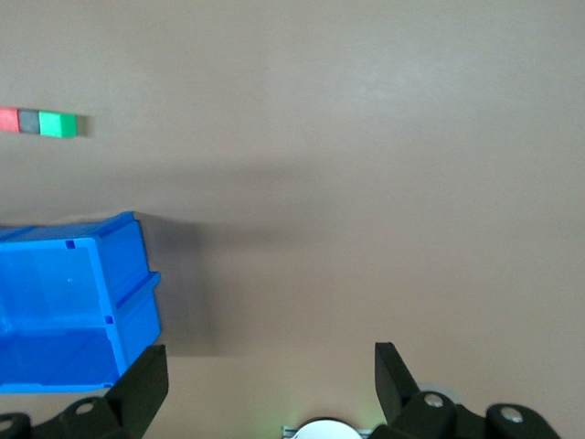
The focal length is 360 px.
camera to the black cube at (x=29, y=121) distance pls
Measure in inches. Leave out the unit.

21.4

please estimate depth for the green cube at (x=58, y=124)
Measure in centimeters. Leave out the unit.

54.0

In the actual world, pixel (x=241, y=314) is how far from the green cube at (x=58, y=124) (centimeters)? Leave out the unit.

43.2

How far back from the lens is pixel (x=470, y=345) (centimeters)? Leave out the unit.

62.7

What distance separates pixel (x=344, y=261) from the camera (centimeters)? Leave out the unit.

60.4

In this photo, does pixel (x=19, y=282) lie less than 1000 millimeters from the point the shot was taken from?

Yes

